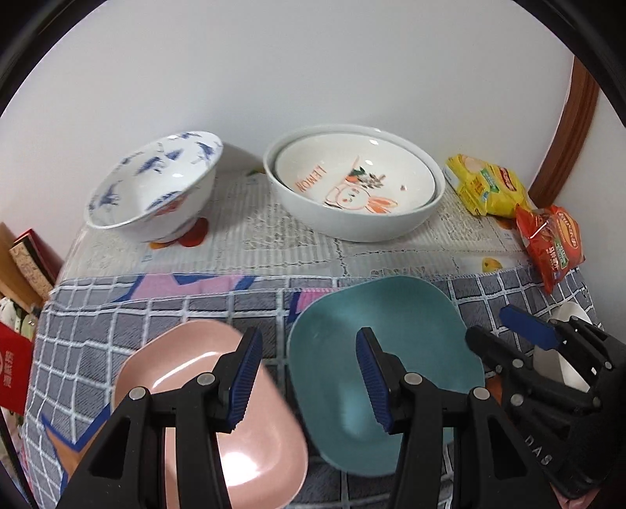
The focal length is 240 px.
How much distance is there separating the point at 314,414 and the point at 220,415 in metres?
0.104

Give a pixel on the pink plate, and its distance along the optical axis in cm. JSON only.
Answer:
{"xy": [261, 437], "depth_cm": 13.3}

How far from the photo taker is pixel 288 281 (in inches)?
8.20

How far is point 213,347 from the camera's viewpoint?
15.8 cm

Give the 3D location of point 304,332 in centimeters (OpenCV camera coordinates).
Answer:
(-0.4, 4.5, 17.8)

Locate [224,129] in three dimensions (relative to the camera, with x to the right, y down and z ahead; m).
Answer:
(-0.117, -0.200, 0.278)

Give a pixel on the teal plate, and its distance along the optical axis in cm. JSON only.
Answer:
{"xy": [417, 326], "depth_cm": 19.4}

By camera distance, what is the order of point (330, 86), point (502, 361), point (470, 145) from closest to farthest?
point (502, 361), point (330, 86), point (470, 145)

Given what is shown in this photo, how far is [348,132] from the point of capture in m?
0.290

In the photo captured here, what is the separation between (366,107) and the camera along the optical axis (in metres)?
0.275

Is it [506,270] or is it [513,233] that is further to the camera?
[513,233]

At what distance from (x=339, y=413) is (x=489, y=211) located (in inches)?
12.69

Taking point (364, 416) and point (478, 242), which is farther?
point (478, 242)

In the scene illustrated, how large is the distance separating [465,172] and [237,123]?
0.335 metres

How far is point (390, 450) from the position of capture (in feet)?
0.438

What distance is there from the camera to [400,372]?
0.258ft

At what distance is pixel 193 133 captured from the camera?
25.3 cm

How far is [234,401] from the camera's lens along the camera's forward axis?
6.8cm

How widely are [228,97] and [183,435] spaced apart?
0.344 meters
